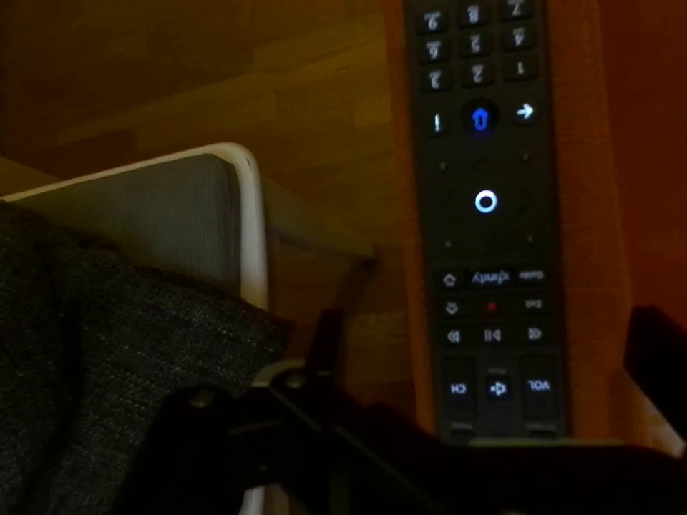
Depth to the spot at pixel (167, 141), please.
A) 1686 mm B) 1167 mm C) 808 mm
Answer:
B
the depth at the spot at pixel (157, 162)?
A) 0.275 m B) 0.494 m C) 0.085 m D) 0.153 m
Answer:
B
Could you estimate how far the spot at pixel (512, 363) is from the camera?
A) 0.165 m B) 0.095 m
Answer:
A
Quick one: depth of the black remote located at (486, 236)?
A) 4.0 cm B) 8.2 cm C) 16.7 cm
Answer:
C
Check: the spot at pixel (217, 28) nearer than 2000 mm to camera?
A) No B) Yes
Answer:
B
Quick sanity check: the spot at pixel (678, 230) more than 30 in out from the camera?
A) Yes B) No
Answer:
B
